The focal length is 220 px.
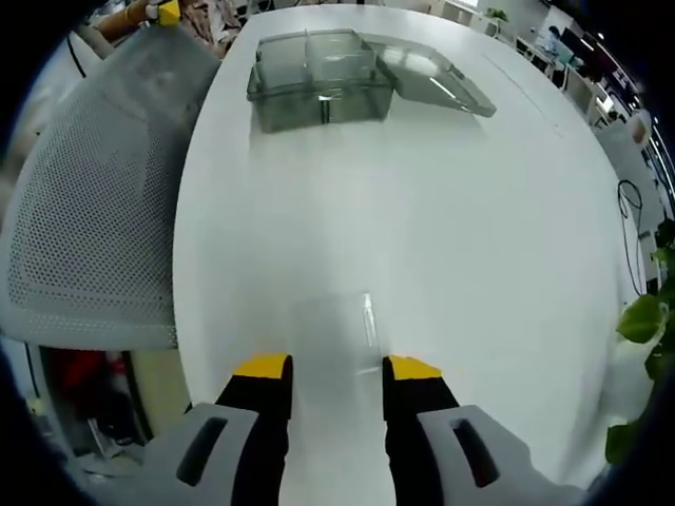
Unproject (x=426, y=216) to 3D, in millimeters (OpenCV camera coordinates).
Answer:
(60, -28, 143)

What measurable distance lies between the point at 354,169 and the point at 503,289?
14.1 centimetres

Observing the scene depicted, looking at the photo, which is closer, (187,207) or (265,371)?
(265,371)

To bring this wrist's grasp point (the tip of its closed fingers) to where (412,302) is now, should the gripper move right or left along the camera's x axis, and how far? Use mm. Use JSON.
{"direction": "right", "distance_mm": 41}

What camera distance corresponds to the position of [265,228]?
0.455ft

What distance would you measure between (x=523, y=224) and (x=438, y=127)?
11.9 centimetres

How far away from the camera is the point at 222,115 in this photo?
173 mm

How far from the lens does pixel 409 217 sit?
14.2 centimetres

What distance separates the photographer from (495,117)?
186 mm

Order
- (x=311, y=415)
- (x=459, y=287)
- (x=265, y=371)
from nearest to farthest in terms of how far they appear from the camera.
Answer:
(x=265, y=371), (x=311, y=415), (x=459, y=287)

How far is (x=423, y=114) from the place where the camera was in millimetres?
175

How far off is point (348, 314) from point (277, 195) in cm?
9.1

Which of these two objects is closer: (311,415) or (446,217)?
(311,415)

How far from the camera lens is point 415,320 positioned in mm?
124

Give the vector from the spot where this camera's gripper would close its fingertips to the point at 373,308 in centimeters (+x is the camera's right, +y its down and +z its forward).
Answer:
(1.6, -3.2, 0.1)

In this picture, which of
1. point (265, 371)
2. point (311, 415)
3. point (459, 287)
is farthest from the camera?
point (459, 287)

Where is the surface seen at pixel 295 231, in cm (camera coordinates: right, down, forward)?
(-2.7, -1.6, 13.8)

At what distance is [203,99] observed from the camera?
0.691ft

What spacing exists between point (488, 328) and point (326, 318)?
4.36 inches

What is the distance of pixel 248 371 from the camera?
8.3 centimetres

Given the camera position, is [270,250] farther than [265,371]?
Yes

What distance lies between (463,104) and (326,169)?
14.2 cm

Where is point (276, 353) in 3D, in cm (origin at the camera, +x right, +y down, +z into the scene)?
(-3.6, 5.6, 11.8)

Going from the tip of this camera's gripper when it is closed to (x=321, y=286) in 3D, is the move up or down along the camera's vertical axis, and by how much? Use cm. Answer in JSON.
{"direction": "up", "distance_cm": 4.5}

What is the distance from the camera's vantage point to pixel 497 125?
7.13 inches

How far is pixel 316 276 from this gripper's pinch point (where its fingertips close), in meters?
0.053

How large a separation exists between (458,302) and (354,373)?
79 mm
